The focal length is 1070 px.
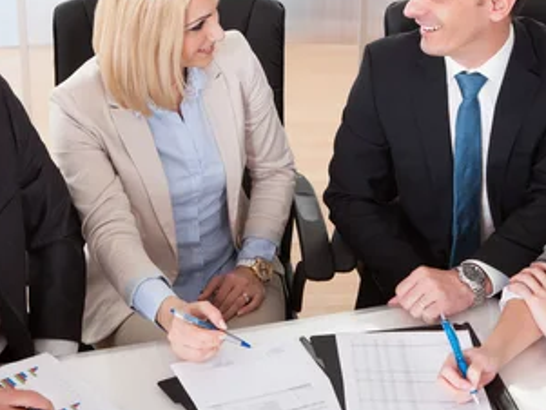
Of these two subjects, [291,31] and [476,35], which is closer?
[476,35]

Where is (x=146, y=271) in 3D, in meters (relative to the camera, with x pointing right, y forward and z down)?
(-0.26, 2.20, 0.14)

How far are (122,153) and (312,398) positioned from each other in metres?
0.93

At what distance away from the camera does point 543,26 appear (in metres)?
2.57

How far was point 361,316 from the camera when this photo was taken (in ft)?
6.38

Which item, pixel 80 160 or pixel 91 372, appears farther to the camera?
pixel 80 160

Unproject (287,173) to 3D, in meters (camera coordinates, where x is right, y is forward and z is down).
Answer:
(0.04, 2.67, -0.08)

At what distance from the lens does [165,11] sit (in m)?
2.30

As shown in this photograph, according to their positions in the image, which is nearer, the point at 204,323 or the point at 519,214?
the point at 204,323

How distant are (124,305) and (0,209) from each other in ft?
1.51

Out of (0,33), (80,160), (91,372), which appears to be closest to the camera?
(91,372)

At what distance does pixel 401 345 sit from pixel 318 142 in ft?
9.74

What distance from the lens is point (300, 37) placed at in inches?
193

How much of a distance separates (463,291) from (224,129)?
77cm

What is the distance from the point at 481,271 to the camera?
2.10 meters

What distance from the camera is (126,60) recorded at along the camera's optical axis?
233 centimetres

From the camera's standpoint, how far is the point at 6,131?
83.7 inches

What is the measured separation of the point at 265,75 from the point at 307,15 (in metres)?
2.20

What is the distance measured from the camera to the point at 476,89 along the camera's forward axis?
2475 millimetres

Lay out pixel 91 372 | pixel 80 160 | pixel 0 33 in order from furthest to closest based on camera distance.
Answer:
1. pixel 0 33
2. pixel 80 160
3. pixel 91 372

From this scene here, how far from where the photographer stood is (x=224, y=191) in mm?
2573

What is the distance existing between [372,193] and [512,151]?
349 millimetres

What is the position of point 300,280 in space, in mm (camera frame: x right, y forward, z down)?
(62, 2452, 172)
